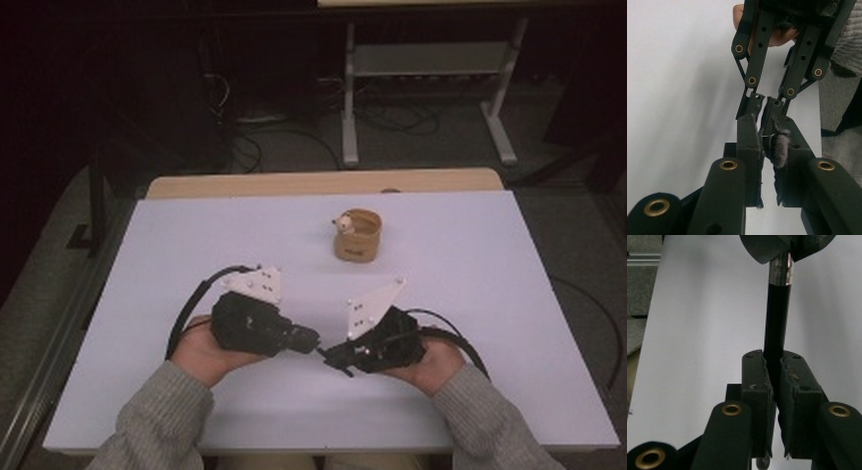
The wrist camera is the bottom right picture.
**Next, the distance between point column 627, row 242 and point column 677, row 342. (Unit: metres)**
1.154 metres

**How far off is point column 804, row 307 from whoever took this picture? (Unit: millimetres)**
229 millimetres

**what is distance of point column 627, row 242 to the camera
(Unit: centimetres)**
113.0 centimetres

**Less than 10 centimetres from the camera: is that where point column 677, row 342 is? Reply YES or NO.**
NO

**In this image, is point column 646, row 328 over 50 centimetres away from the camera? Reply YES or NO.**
NO

